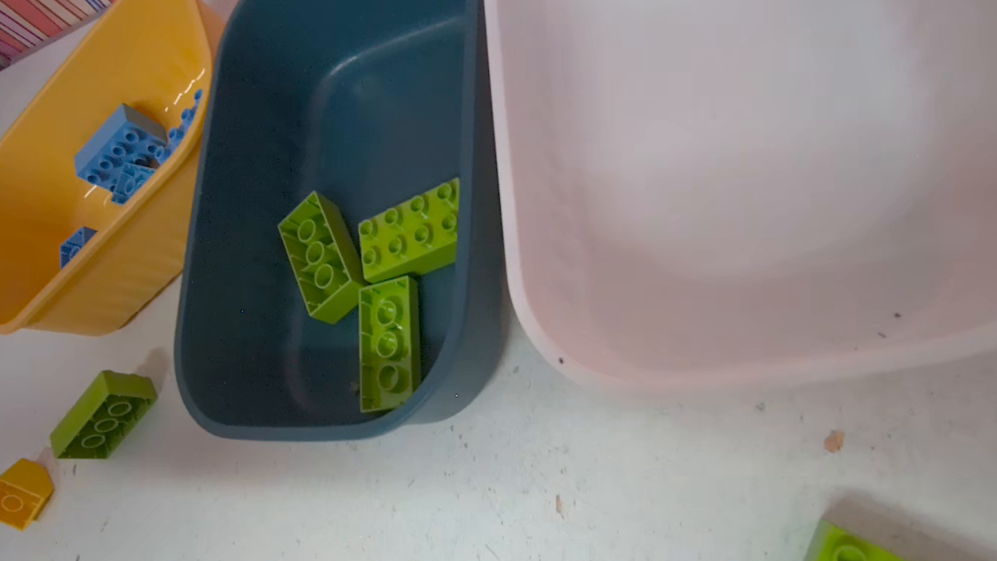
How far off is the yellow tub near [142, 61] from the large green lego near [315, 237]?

Looks like 0.233 m.

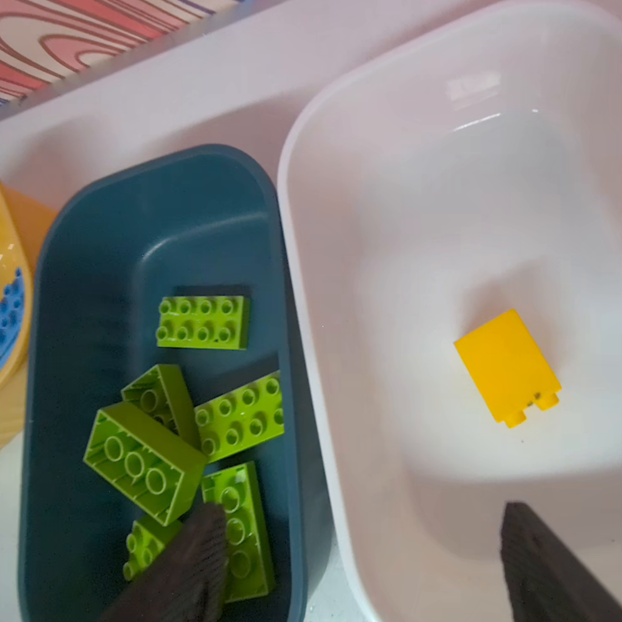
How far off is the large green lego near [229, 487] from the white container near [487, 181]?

Looks like 0.221 m.

